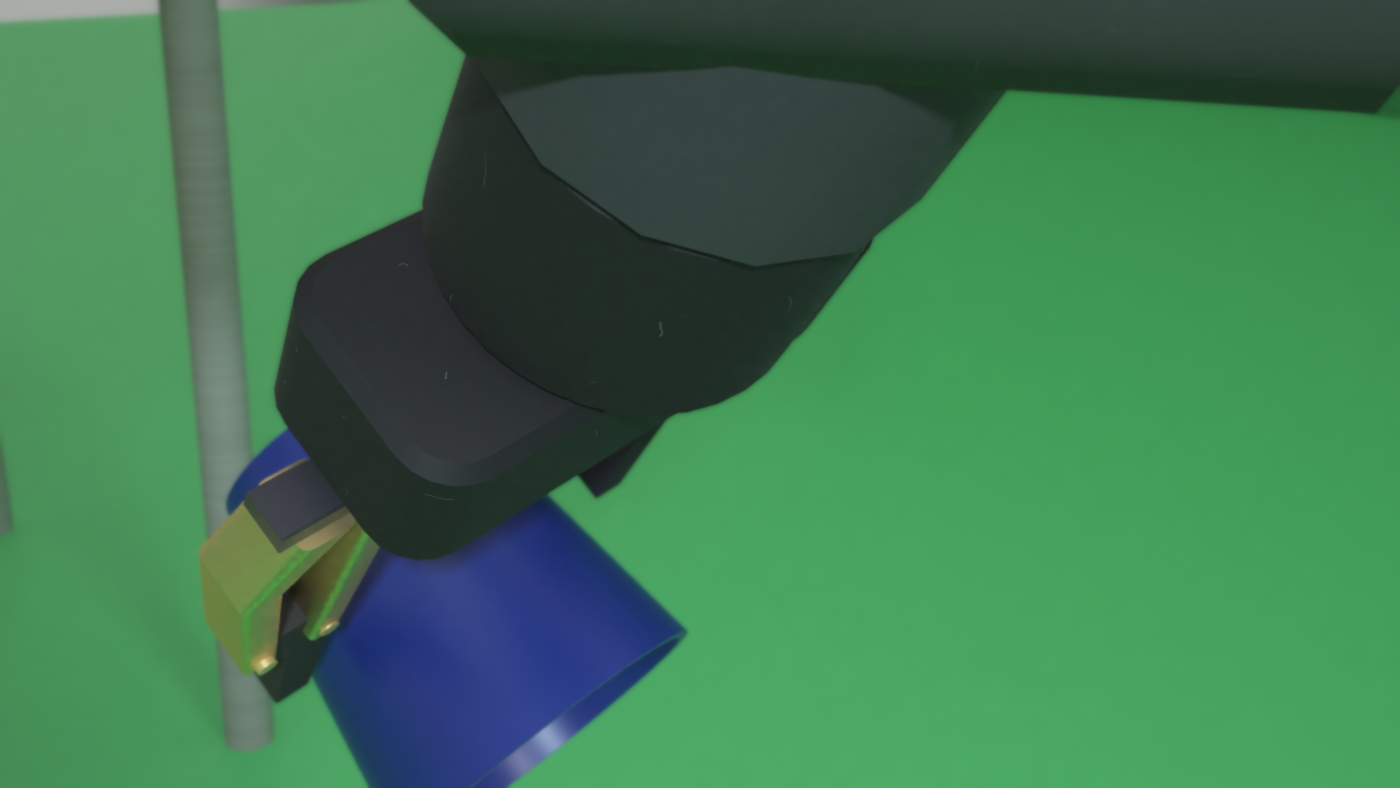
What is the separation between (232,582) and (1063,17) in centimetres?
18.6

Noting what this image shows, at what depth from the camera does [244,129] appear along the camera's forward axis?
8.799 feet

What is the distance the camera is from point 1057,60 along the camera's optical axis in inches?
6.21

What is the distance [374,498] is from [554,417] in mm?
33

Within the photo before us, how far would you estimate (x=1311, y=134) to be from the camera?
2.962 m

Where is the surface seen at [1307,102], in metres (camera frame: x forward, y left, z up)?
(0.161, -0.065, 0.031)

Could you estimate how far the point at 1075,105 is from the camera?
10.552 feet

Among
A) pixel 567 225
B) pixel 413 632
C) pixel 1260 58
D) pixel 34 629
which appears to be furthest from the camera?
pixel 34 629

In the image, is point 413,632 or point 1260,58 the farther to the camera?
point 413,632

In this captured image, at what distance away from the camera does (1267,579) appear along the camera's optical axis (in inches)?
44.28

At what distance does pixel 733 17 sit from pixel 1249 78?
0.176ft

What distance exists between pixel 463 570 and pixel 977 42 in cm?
23.9

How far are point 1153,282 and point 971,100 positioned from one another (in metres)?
1.798

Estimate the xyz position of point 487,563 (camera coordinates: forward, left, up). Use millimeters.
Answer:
(366, 51, -41)

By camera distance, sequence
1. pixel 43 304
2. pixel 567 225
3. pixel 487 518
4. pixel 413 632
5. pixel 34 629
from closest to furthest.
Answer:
pixel 567 225
pixel 487 518
pixel 413 632
pixel 34 629
pixel 43 304

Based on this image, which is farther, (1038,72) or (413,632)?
(413,632)

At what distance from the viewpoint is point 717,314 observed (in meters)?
0.222

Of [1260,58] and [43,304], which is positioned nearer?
[1260,58]

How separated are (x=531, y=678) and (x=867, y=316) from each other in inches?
55.11

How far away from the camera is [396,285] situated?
0.811 ft

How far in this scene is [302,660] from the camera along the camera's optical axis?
33.8 centimetres

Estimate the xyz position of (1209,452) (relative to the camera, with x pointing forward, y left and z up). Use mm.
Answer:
(1361, -459, -53)

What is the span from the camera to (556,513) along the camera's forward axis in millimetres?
391
